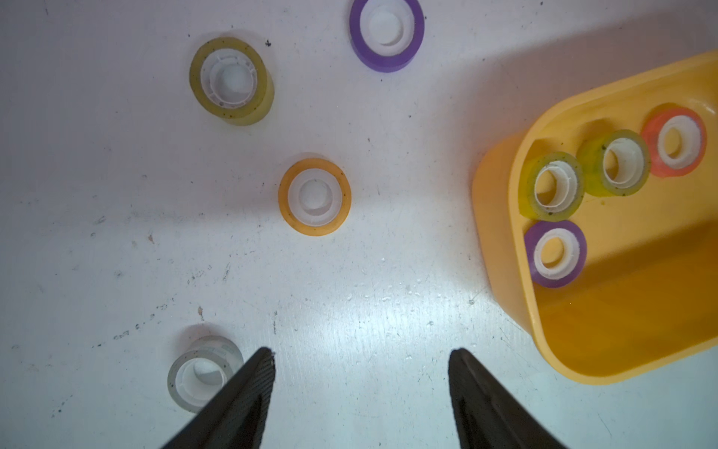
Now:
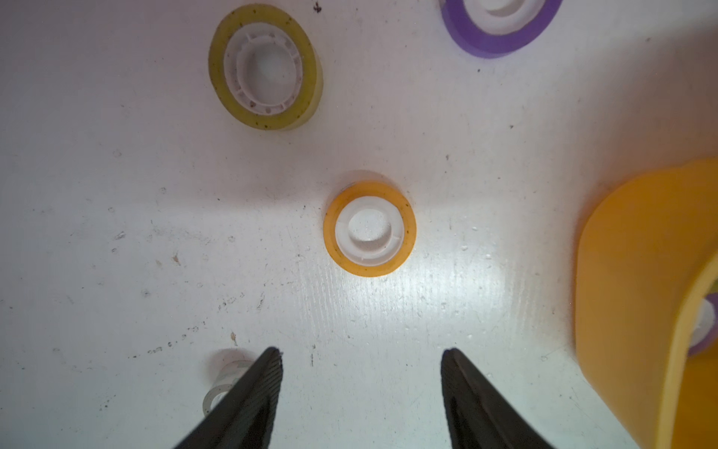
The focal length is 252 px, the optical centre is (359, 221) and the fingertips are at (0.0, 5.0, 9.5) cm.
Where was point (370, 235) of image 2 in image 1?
[316, 200]
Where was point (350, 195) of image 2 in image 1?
[298, 169]
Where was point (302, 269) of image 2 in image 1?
[263, 238]
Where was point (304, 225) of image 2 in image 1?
[263, 199]
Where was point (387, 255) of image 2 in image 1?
[331, 216]
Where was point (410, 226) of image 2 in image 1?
[346, 191]
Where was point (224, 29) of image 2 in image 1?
[201, 53]
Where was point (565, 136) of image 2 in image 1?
[447, 121]
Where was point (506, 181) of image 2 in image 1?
[413, 155]
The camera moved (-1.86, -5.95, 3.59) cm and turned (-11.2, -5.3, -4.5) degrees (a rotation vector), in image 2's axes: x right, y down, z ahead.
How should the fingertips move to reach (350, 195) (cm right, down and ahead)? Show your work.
Same point in image 1: (298, 169)
Lens distortion: small
Corrected for the turn = (298, 169) rotated by (11.2, 5.3, 4.5) degrees = (326, 112)
Disparity in y = 112 - 195 = -83 px
Pixels from centre = 112 - 221 = -109 px
Depth = (focal length × move down - pixels from centre × move ahead) / disparity = (252 × (-5.95) - (-109) × 3.59) / (-83) = (-1499.4 - (-391.31)) / (-83) = -1108.09 / (-83) = 13.4 cm
Right of the camera = (x - centre x) × depth / focal length = (350 - 359) × 13.4 / 252 = -0.5 cm
Down from the camera = (y - centre y) × depth / focal length = (195 - 221) × 13.4 / 252 = -1.4 cm
From the fingertips = (right, down, depth) - fingertips = (-0.5, -1.4, 13.4) - (0.0, 5.0, 9.5) = (-0.5, -6.4, 3.9) cm
Would closing now pinch that exact spot? no
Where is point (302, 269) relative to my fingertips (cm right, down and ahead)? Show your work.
Same point in image 1: (263, 238)
Lens distortion: small
Corrected for the turn = (263, 238) rotated by (11.2, 5.3, 4.5) degrees = (289, 182)
Disparity in y = 182 - 269 = -87 px
Pixels from centre = 182 - 221 = -39 px
Depth = (focal length × move down - pixels from centre × move ahead) / disparity = (252 × (-5.95) - (-39) × 3.59) / (-87) = (-1499.4 - (-140.01)) / (-87) = -1359.39 / (-87) = 15.6 cm
Right of the camera ≈ -3.5 cm
Down from the camera ≈ 2.8 cm
From the fingertips = (right, down, depth) - fingertips = (-3.5, 2.8, 15.6) - (0.0, 5.0, 9.5) = (-3.5, -2.2, 6.1) cm
Would closing now pinch that exact spot? no
